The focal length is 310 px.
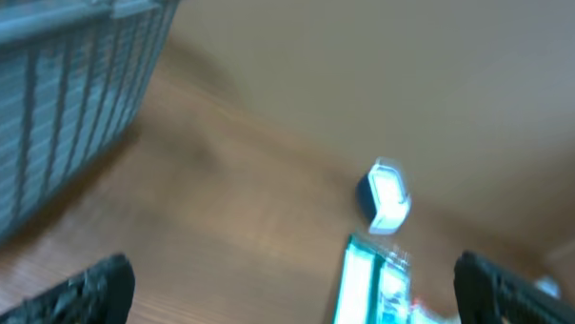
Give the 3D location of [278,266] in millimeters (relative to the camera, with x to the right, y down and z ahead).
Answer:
(-13, 148, 440)

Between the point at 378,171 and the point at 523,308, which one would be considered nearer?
the point at 523,308

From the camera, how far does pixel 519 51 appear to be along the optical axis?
2.063 ft

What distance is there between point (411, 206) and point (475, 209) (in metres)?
0.266

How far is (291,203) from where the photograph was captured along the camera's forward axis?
53.7 centimetres

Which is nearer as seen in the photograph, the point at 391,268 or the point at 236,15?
the point at 391,268

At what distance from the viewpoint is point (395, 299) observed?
490 mm

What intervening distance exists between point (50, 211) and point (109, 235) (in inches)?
2.77

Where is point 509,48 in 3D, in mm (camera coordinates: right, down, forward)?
(464, -238, 626)

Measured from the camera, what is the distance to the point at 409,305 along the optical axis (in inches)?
19.46

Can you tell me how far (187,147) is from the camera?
1.706 ft

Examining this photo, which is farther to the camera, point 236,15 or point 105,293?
point 236,15

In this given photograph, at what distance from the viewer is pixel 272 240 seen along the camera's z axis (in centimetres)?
46.5

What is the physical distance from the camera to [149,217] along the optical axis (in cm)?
40.6

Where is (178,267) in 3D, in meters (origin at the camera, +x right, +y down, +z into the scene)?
(-0.133, 0.128, 0.379)

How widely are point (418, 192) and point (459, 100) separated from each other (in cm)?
23.9

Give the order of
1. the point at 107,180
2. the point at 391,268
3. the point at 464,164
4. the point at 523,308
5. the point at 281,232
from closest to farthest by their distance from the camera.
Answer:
1. the point at 523,308
2. the point at 107,180
3. the point at 281,232
4. the point at 391,268
5. the point at 464,164

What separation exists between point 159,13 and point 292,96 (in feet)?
1.436

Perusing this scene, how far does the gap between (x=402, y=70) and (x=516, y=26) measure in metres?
0.227

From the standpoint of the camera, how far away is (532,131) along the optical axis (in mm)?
742

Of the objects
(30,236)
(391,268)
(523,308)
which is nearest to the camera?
(523,308)

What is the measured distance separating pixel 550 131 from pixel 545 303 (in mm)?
898

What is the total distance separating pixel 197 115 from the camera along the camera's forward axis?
0.585 metres
